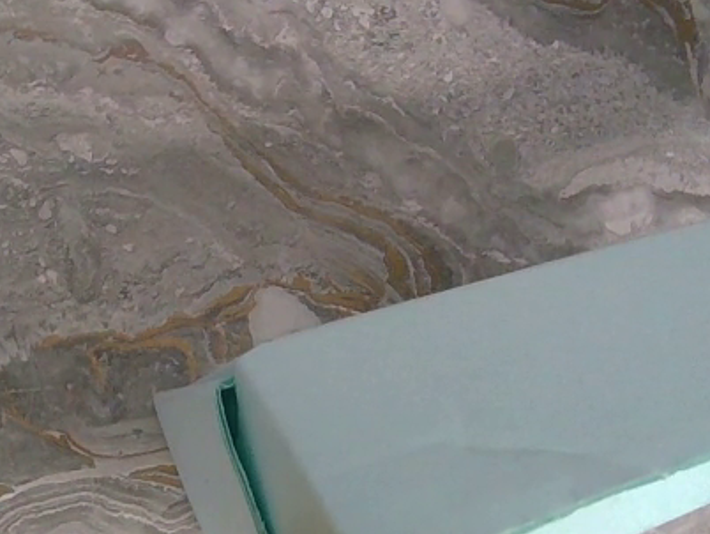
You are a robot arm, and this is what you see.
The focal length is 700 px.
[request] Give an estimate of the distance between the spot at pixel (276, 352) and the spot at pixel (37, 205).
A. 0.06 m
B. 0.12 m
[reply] B
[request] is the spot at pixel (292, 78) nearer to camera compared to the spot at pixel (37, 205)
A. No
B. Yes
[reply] A
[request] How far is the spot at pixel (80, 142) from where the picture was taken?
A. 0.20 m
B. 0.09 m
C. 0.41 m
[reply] A
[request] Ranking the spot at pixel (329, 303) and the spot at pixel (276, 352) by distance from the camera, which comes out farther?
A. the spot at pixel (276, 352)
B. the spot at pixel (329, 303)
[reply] B
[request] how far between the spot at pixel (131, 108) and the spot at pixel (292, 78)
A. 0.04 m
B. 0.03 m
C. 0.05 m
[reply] C
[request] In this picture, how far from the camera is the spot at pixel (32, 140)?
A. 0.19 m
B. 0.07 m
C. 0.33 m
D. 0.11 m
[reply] A
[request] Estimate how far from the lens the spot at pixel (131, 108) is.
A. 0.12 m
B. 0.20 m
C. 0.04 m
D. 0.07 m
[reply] B
